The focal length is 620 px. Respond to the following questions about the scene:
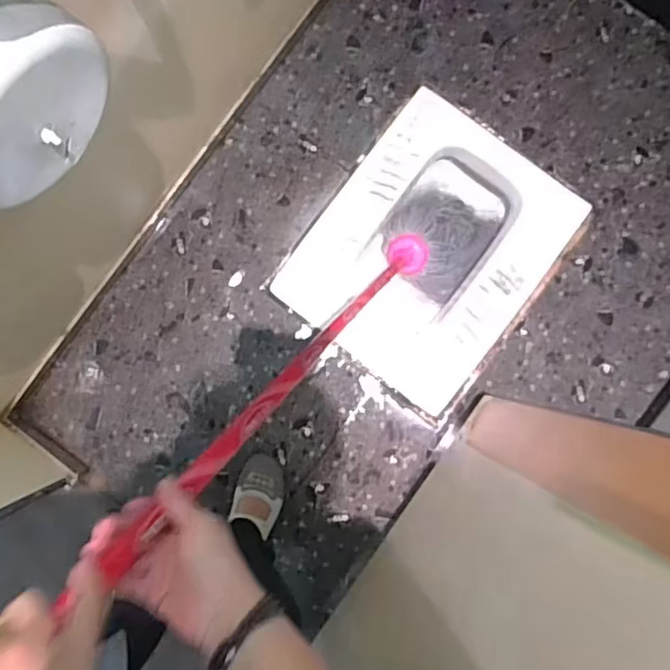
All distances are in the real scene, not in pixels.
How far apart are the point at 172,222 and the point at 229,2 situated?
0.424 meters

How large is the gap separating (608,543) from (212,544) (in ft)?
1.198

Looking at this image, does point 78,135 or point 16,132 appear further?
point 78,135

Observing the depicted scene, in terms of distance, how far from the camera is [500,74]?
1.195 metres

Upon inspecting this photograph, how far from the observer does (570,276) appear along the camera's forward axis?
3.925ft

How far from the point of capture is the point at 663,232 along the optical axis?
1.208 metres

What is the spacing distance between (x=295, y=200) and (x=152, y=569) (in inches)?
32.99

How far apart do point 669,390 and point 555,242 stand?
0.330 meters

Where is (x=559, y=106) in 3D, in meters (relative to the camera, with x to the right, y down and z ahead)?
(0.414, -0.430, 1.197)

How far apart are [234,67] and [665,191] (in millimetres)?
820

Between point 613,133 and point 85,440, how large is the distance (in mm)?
1145

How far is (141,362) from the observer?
3.822 ft

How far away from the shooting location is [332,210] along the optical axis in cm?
118.0

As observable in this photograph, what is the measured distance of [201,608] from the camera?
0.423 m

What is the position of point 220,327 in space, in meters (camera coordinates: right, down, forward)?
(-0.223, -0.015, 1.172)

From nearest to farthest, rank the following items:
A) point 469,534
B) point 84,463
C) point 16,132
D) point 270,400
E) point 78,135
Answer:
point 16,132
point 78,135
point 270,400
point 469,534
point 84,463

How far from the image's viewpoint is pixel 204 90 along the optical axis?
3.203 feet

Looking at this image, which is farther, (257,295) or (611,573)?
(257,295)

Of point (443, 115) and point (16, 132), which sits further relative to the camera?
point (443, 115)

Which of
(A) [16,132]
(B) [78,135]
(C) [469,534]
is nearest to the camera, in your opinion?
(A) [16,132]

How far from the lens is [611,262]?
120.1 cm

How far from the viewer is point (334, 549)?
1171 millimetres

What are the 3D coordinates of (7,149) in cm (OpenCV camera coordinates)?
(-26.5, -15.0, 48.0)
